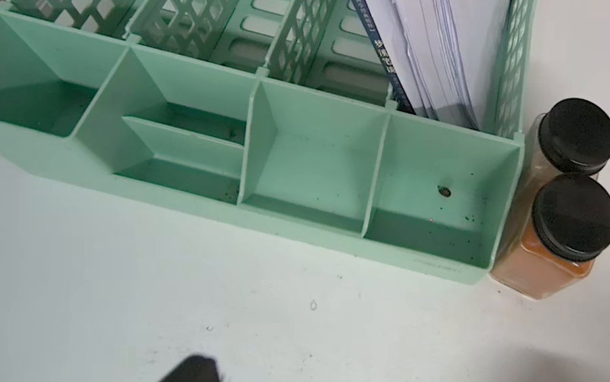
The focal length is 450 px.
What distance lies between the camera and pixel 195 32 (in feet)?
1.209

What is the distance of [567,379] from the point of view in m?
0.284

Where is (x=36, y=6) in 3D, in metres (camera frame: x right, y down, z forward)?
(-0.168, -0.115, 0.339)

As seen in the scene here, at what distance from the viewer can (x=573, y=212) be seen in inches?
8.48

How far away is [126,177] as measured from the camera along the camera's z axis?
1.071 ft

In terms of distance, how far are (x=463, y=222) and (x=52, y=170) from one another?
0.907 ft

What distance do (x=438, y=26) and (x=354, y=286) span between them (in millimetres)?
172

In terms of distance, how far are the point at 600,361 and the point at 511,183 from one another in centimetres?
13.9

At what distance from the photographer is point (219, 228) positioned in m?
0.351

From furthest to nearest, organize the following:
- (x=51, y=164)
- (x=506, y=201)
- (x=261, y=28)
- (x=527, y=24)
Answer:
(x=261, y=28), (x=51, y=164), (x=527, y=24), (x=506, y=201)

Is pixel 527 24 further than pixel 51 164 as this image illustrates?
No

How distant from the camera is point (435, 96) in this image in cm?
28.2

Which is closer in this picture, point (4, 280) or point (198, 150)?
point (198, 150)

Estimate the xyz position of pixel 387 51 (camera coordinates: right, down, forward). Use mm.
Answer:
(44, -72, 242)

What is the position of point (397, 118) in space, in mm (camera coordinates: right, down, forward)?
(55, -40, 267)

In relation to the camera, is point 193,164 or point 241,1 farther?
point 241,1

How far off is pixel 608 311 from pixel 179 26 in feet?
1.178

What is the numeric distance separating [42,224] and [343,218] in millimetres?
202

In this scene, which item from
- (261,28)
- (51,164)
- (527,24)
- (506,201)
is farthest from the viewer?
(261,28)

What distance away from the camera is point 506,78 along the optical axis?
12.45 inches

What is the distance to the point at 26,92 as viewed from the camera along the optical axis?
358 mm

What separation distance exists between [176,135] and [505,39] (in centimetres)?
26.6

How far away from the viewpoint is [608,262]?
0.986 ft
